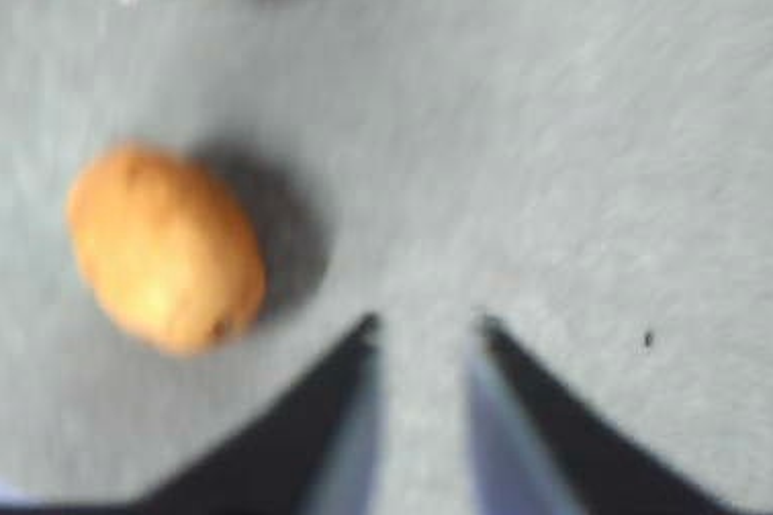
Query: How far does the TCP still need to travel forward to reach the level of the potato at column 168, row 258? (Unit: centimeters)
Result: Estimated 17.6 centimeters.
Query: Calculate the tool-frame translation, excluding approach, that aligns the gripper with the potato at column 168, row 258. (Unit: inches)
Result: Go 3.7 inches to the left and 3.2 inches down.
